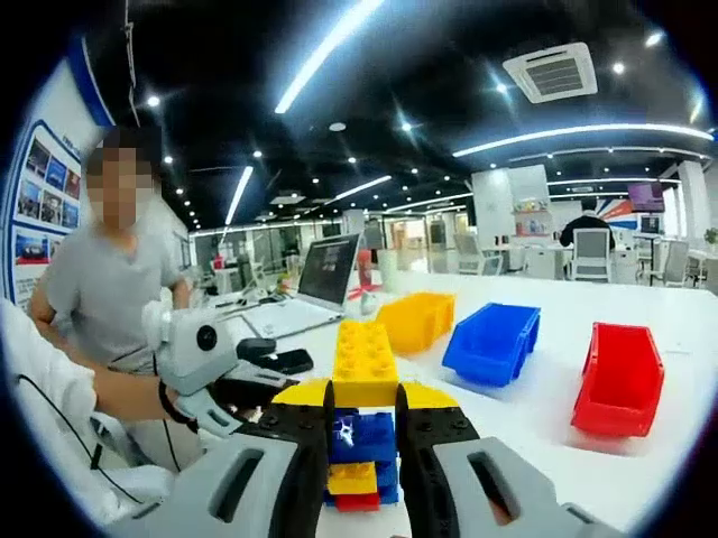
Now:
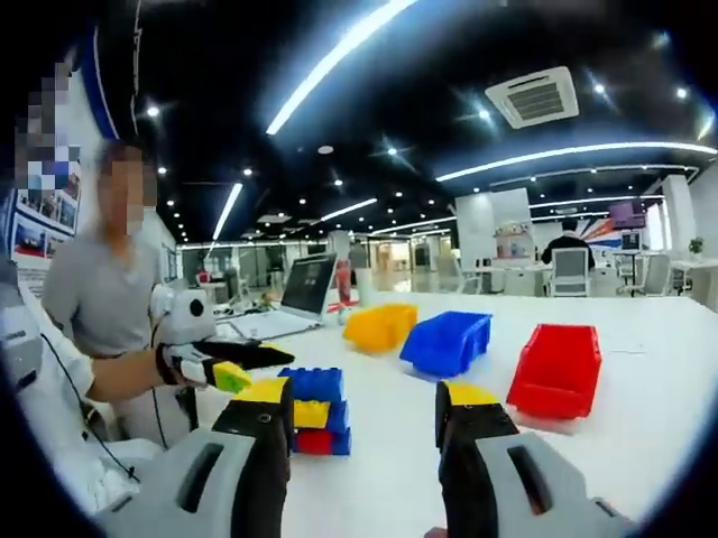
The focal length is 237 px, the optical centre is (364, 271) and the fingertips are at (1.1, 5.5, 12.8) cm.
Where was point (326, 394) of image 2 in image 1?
[374, 453]
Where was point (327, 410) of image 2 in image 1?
[374, 469]
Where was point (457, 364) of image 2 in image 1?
[509, 373]
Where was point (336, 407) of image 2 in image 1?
[384, 464]
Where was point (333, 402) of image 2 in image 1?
[381, 461]
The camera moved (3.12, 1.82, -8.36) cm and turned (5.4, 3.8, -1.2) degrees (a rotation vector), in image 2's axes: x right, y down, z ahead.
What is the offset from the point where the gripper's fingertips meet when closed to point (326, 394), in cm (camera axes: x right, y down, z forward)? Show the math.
Same point in image 1: (374, 453)
Lens distortion: too large to triangulate
Depth ≈ 18.8 cm
Right of the camera ≈ -3.4 cm
Down from the camera ≈ 11.0 cm
Offset = (right, down, depth) − fingertips = (-3.4, 11.0, 18.8) − (1.1, 5.5, 12.8) = (-4.5, 5.5, 6.0) cm
If I closed now, would that point be between the fingertips? no
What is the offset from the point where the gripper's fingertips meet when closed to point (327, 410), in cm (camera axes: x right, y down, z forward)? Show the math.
Same point in image 1: (374, 469)
Lens distortion: too large to triangulate
Depth ≈ 18.1 cm
Right of the camera ≈ -3.3 cm
Down from the camera ≈ 12.4 cm
Offset = (right, down, depth) − fingertips = (-3.3, 12.4, 18.1) − (1.1, 5.5, 12.8) = (-4.4, 6.9, 5.3) cm
If I closed now, would that point be between the fingertips? no
